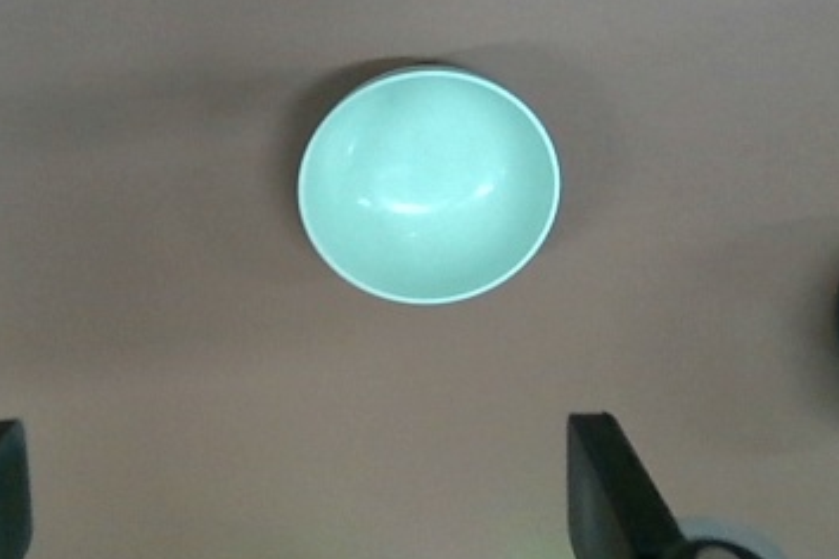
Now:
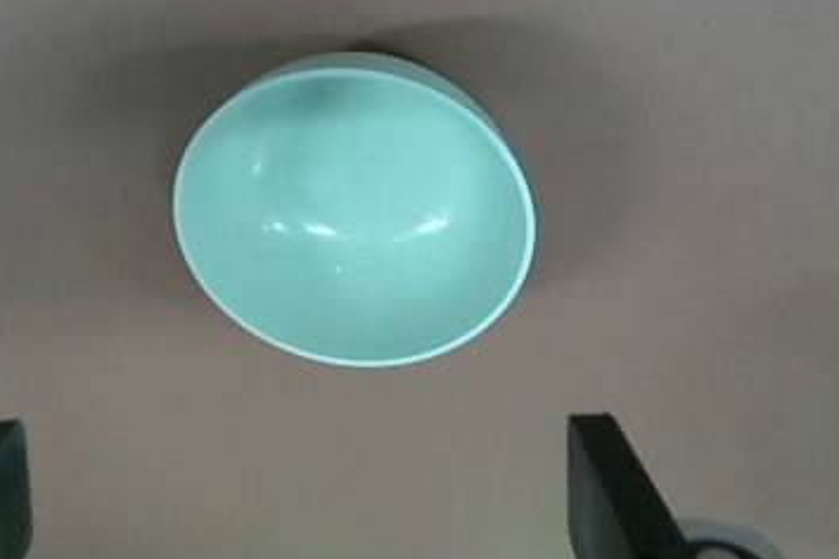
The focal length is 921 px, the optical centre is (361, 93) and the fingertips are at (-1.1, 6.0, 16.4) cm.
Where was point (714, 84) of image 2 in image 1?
[672, 85]
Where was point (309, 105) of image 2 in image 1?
[393, 102]
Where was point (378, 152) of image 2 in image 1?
[442, 137]
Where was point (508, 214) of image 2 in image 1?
[540, 178]
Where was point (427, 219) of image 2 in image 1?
[477, 186]
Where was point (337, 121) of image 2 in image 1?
[414, 114]
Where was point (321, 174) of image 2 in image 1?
[397, 154]
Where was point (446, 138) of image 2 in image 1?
[495, 123]
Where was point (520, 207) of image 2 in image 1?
[549, 171]
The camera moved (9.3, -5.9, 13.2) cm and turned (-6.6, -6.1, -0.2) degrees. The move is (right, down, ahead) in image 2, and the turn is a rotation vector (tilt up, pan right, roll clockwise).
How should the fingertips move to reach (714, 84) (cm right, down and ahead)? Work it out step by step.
In image 1: (672, 85)
Lens distortion: small
Without the rotation = (672, 85) rotated by (6.6, 6.1, 0.2) degrees = (789, -23)
Disparity in y = -23 - 84 = -107 px
Pixels from centre = -23 - 93 = -116 px
Depth = (focal length * move down - pixels from centre * move ahead) / disparity = (921 * (-5.9) - (-116) * 13.2) / (-107) = (-5433.9 - (-1531.2)) / (-107) = -3902.7 / (-107) = 36.5 cm
Right of the camera = (x - centre x) * depth / focal length = (714 - 361) * 36.5 / 921 = 14.0 cm
Down from the camera = (y - centre y) * depth / focal length = (84 - 93) * 36.5 / 921 = -0.4 cm
From the fingertips = (right, down, depth) - fingertips = (14.0, -0.4, 36.5) - (-1.1, 6.0, 16.4) = (15.1, -6.4, 20.1) cm
Is that point where the fingertips would close? no
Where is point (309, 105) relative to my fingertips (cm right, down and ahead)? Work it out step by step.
In image 1: (393, 102)
Lens distortion: small
Without the rotation = (393, 102) rotated by (6.6, 6.1, 0.2) degrees = (493, -5)
Disparity in x = 493 - 309 = 184 px
Pixels from centre = 493 - 361 = 132 px
Depth = (focal length * move right - pixels from centre * move ahead) / disparity = (921 * 9.3 - 132 * 13.2) / 184 = (8565.3 - 1742.4) / 184 = 6822.9 / 184 = 37.1 cm
Right of the camera = (x - centre x) * depth / focal length = (309 - 361) * 37.1 / 921 = -2.1 cm
Down from the camera = (y - centre y) * depth / focal length = (105 - 93) * 37.1 / 921 = 0.5 cm
From the fingertips = (right, down, depth) - fingertips = (-2.1, 0.5, 37.1) - (-1.1, 6.0, 16.4) = (-1.0, -5.5, 20.7) cm
Is that point where the fingertips would close? no
